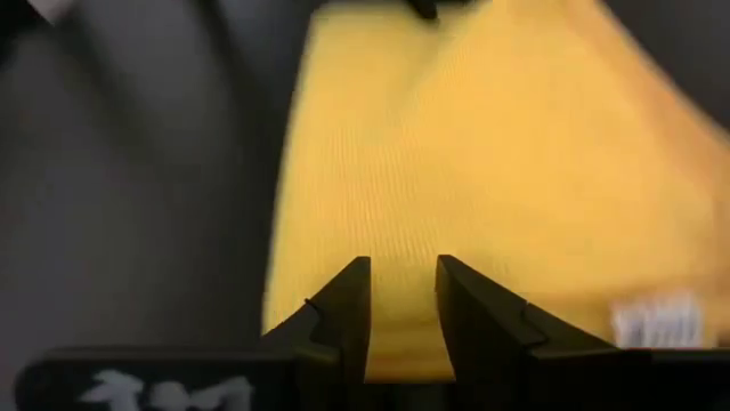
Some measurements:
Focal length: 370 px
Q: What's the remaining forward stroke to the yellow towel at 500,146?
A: Around 0.064 meters.
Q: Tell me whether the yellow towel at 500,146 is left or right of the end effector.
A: Right.
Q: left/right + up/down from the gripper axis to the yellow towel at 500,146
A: Right by 0.047 meters, up by 0.024 meters.
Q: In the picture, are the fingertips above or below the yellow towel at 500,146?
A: Below.
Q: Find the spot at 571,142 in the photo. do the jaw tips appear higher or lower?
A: Lower.
